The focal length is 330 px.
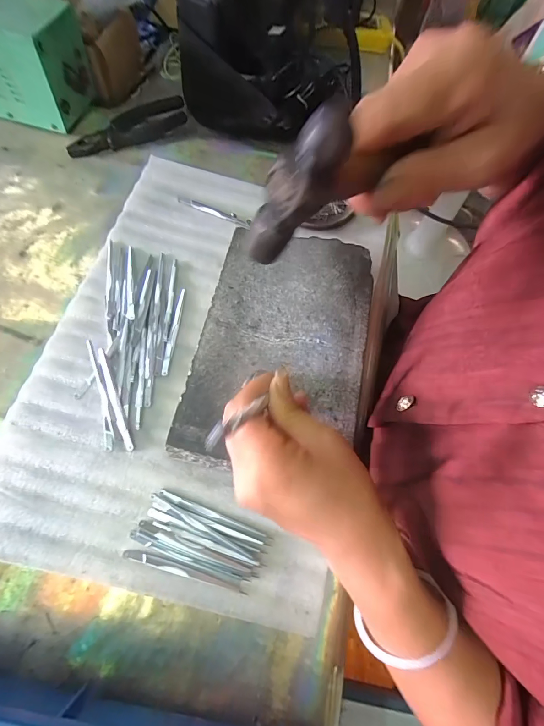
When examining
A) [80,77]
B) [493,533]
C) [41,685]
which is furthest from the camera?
[80,77]

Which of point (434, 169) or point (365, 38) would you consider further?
point (365, 38)

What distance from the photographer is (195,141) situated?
45.8 cm

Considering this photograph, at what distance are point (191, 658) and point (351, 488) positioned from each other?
8.65 inches

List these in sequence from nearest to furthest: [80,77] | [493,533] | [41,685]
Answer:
1. [493,533]
2. [41,685]
3. [80,77]

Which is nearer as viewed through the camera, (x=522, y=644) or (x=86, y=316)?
(x=522, y=644)

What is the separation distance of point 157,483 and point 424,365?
0.249m

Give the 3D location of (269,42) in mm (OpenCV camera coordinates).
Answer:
(-4, -468, 480)

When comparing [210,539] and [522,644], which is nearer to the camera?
[522,644]

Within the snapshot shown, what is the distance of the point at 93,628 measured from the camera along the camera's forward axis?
264mm

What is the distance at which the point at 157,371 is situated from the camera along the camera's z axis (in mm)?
334

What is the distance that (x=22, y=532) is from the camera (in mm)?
279

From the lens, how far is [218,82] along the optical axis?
44.2 cm

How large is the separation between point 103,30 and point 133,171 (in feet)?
0.628

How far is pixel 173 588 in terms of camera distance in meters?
0.276

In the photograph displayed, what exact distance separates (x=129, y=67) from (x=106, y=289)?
0.395 meters

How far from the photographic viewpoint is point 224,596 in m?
0.277

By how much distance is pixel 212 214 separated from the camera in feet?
1.360

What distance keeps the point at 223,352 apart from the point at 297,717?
0.292 metres

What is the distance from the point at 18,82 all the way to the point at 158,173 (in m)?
0.184

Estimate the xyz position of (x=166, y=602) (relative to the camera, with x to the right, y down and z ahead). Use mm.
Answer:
(-87, 199, 273)

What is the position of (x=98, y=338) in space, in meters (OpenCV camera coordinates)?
(-0.180, -0.025, 0.341)

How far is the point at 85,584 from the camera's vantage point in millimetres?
272
